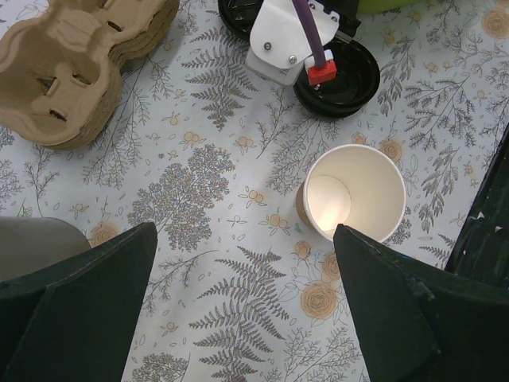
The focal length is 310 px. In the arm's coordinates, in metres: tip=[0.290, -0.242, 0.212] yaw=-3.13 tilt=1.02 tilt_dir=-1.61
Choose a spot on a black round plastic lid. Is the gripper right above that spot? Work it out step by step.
Black round plastic lid: pixel (336, 99)
Going straight down, the gripper lands at: (234, 236)
Offset right in the image ≈ 0.109 m
Offset up in the image ≈ 0.146 m
Image right, in the arm's axes = (cos(yaw), sin(yaw)) = (cos(-3.13), sin(-3.13)) = (-1.000, -0.012)
Image up, in the arm's axes = (-sin(yaw), cos(yaw)) = (0.012, -1.000)
Move = offset right × image right + offset up × image up = 0.109 × (-1.000, -0.012) + 0.146 × (0.012, -1.000) = (-0.107, -0.147) m
New position = tip + move = (0.290, -0.242) + (-0.107, -0.147) = (0.183, -0.389) m
Length of the move = √((-0.107)² + (-0.147)²) = 0.182 m
Lined up (within 0.02 m)? 0.182 ≥ 0.02, so no
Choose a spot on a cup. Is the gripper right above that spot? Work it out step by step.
Cup: pixel (352, 187)
Going straight down, the gripper lands at: (234, 236)
Offset right in the image ≈ 0.126 m
Offset up in the image ≈ 0.052 m
Image right, in the arm's axes = (cos(yaw), sin(yaw)) = (cos(-3.13), sin(-3.13)) = (-1.000, -0.012)
Image up, in the arm's axes = (-sin(yaw), cos(yaw)) = (0.012, -1.000)
Move = offset right × image right + offset up × image up = 0.126 × (-1.000, -0.012) + 0.052 × (0.012, -1.000) = (-0.125, -0.054) m
New position = tip + move = (0.290, -0.242) + (-0.125, -0.054) = (0.165, -0.296) m
Length of the move = √((-0.125)² + (-0.054)²) = 0.136 m
Lined up (within 0.02 m)? 0.136 ≥ 0.02, so no
